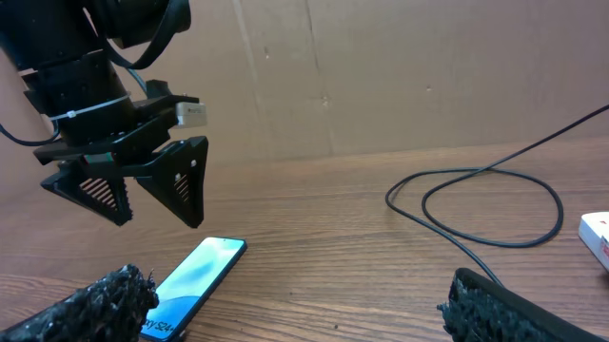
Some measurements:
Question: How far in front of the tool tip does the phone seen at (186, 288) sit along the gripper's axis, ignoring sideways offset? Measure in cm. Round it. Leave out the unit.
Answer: 20

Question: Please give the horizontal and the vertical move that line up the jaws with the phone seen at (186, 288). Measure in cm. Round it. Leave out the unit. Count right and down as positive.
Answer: -14, +21

